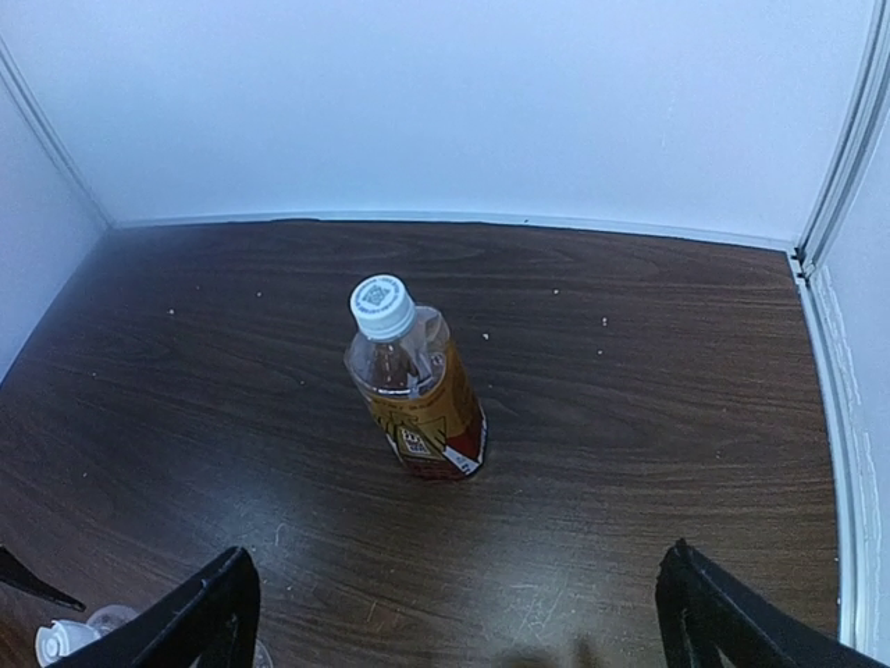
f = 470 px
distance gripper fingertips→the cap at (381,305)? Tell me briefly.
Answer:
approx 0.161 metres
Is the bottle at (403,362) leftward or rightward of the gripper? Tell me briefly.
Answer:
Hmm, left.
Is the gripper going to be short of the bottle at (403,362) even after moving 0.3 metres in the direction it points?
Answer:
nope
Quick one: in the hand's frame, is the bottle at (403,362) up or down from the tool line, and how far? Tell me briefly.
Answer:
The gripper should go 0.029 metres down.
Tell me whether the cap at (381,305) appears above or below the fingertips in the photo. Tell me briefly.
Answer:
The cap at (381,305) appears above the fingertips in the photo.
